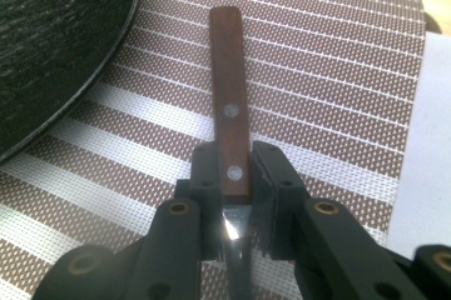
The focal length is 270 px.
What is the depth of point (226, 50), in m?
0.112
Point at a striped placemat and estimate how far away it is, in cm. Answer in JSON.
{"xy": [77, 194], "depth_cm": 11.1}
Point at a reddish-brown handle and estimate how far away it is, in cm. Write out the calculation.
Position in the image: (231, 125)
Endpoints: (214, 106), (246, 104)
Apparent size = sqrt((246 - 214)^2 + (106 - 104)^2) = 32 px
Actual size: about 1.2 cm
Distance = focal length * actual size / apparent size = 270 * 1.2 / 32 = 10.1 cm
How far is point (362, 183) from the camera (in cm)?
10.5
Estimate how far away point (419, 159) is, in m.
0.107
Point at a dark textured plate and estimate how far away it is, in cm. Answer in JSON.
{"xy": [30, 48], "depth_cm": 13.2}
